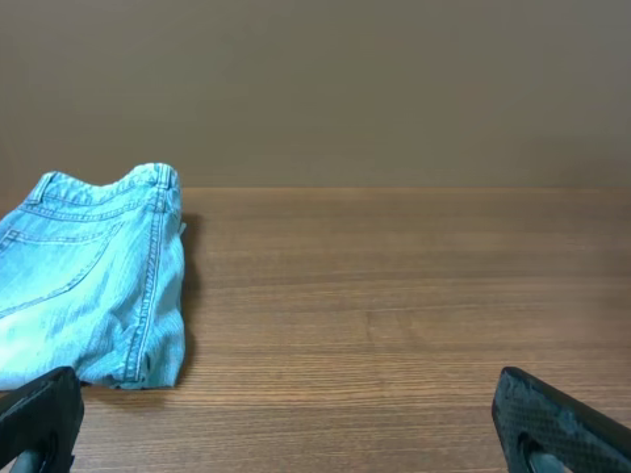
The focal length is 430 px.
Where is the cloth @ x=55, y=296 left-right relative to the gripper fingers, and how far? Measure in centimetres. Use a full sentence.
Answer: Taken left-right from the claw, the cloth @ x=55, y=296 is located 18.9 cm to the left.
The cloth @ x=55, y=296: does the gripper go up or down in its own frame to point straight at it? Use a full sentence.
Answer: In the gripper's own frame, the vertical direction toward the cloth @ x=55, y=296 is down.
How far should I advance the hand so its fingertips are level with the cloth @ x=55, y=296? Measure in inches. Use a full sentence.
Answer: Ignoring sideways offset, the cloth @ x=55, y=296 is ahead of the fingertips along the tool axis by 8.4 in.
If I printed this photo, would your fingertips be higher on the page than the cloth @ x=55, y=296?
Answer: No.
